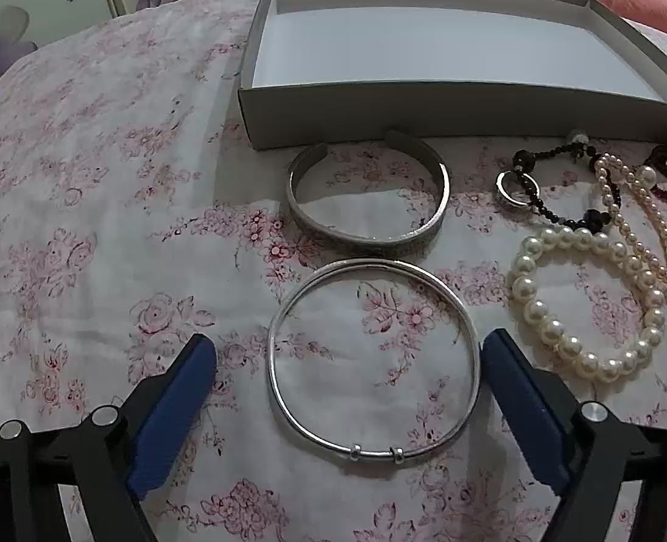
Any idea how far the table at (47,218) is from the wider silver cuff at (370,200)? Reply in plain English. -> ~17.2 cm
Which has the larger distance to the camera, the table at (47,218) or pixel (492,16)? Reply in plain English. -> The more distant is pixel (492,16).
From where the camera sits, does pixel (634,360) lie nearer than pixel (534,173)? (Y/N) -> Y
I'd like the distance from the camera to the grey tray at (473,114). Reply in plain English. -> Depth: 15.6 cm.
